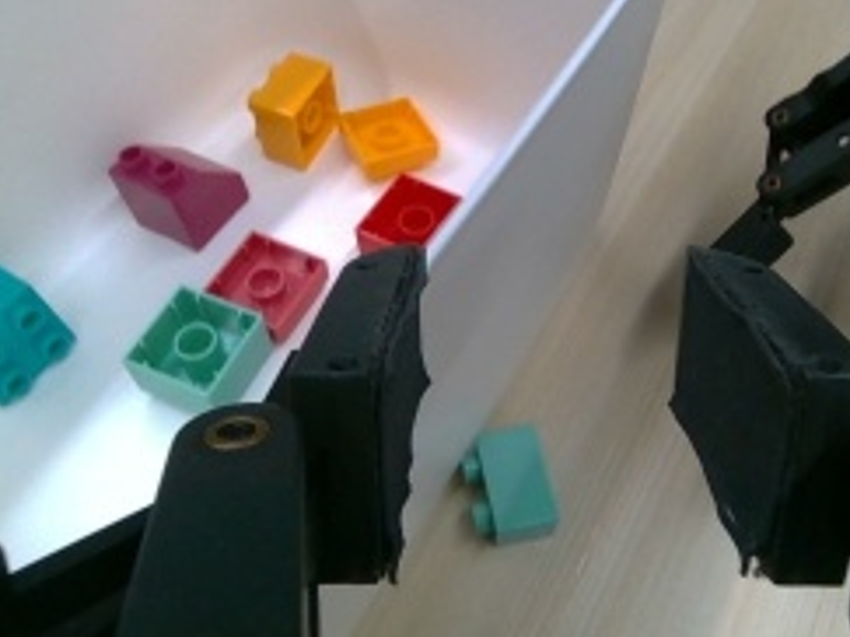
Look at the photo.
Let's figure out how wide the teal block seen at (197, 355) is. Measure in centimeters. Roughly is fine. Leave out the unit.
Answer: 4
What's the camera depth reading for the teal block seen at (197, 355)? Measure in centimeters. Roughly is fine. Leave out the unit.
Answer: 25
